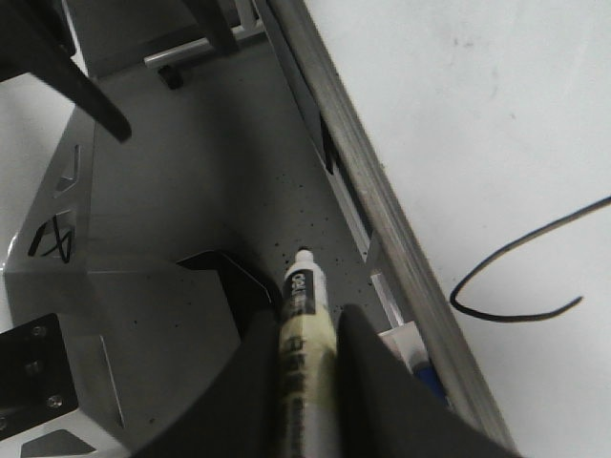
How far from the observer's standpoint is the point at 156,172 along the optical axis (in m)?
1.284

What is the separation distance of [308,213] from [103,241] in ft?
1.807

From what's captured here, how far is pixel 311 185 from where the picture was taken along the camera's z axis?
117.7 cm

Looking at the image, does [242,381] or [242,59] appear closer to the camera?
[242,381]

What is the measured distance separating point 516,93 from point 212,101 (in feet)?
3.866

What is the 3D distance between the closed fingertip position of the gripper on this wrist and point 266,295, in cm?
96.7

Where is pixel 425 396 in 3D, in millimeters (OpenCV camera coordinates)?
(19, 29, 76)

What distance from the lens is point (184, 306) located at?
76.2cm

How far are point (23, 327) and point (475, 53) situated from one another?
0.346 metres

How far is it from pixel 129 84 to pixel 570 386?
1.402 metres

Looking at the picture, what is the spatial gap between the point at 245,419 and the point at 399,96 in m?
0.218

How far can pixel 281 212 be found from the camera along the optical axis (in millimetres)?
1191

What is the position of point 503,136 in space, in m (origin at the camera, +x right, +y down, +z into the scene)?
(0.092, -0.039, 0.222)

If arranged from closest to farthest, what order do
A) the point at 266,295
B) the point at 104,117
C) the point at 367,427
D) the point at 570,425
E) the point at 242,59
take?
1. the point at 367,427
2. the point at 104,117
3. the point at 570,425
4. the point at 266,295
5. the point at 242,59

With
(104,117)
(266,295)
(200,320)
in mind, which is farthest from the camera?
(266,295)

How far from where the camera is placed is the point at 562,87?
0.205 meters

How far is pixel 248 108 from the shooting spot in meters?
1.272

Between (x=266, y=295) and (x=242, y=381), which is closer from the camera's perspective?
(x=242, y=381)

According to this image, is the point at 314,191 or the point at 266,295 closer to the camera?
the point at 266,295

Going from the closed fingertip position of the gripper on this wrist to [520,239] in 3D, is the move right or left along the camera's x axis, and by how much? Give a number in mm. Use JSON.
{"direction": "right", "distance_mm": 97}

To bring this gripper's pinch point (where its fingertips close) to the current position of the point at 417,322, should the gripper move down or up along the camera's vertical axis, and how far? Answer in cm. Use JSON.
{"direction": "down", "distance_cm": 2.2}

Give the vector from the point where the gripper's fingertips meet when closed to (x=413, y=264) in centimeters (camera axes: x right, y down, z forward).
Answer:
(5.4, -0.8, 12.9)

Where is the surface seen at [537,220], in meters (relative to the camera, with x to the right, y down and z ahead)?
(0.103, 0.001, 0.214)

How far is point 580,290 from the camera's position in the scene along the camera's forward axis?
0.668 ft

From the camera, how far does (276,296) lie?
111.7 cm

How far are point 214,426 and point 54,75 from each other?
6.12 inches

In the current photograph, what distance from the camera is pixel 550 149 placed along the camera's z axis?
21.0 centimetres
